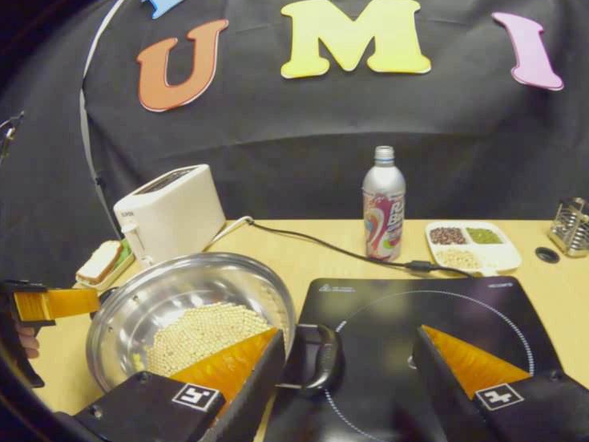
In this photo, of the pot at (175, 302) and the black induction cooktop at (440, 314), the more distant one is the pot.
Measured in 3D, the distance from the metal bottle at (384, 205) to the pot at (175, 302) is thirty-five centimetres.
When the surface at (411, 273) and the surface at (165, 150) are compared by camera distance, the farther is the surface at (165, 150).
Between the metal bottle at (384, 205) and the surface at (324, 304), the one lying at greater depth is the metal bottle at (384, 205).
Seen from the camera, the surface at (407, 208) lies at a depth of sixty-two centimetres.
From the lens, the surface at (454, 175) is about fifty-four centimetres away.
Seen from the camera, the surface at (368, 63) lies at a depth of forty-eight centimetres.
